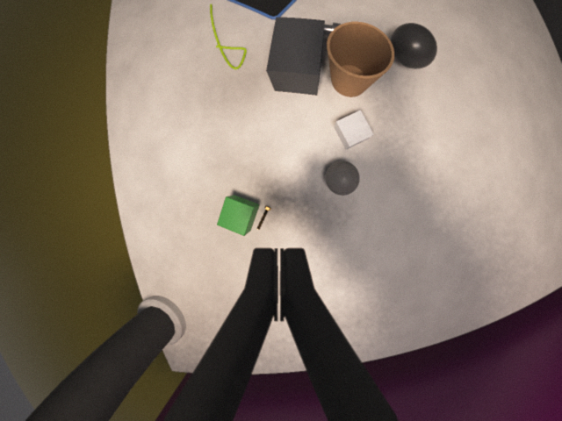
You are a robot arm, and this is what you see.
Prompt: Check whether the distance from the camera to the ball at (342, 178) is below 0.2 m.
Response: Nope

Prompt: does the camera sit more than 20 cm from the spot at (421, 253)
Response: Yep

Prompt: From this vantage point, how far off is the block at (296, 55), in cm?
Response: 25 cm

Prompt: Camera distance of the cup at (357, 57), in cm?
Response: 28 cm

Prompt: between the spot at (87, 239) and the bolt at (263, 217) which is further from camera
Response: The spot at (87, 239)

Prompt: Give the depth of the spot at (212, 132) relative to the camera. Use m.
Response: 0.34 m

